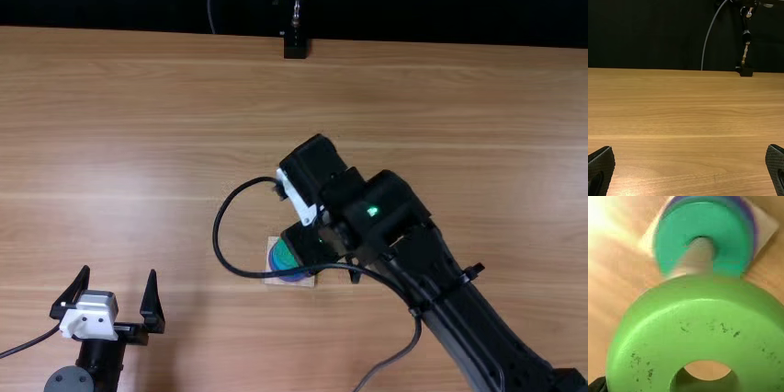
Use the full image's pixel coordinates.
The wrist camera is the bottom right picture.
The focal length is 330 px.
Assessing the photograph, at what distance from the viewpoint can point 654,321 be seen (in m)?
0.078

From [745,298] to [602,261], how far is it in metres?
0.240

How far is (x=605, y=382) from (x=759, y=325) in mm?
45

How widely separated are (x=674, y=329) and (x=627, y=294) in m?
0.232

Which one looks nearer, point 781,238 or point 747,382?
point 747,382

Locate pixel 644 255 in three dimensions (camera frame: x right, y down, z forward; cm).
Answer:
(-3.7, -3.4, 29.3)

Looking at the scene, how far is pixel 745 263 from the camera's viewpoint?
21.4 centimetres

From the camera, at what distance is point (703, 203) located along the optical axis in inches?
7.80

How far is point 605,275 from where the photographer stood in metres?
0.302

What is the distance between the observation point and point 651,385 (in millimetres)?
84

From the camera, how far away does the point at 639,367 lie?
0.272ft

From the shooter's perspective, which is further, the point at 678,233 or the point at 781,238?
the point at 781,238

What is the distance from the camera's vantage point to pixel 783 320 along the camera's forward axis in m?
0.078

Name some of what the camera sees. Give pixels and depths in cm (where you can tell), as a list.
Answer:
- dark green ring (676,237)
- light green ring (632,377)
- slanting peg (699,253): 17.0 cm

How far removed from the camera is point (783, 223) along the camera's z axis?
10.80 inches

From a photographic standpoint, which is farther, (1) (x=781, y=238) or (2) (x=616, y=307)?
(2) (x=616, y=307)

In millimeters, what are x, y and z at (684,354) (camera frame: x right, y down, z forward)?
(0, 14, 80)

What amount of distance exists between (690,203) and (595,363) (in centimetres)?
19.6
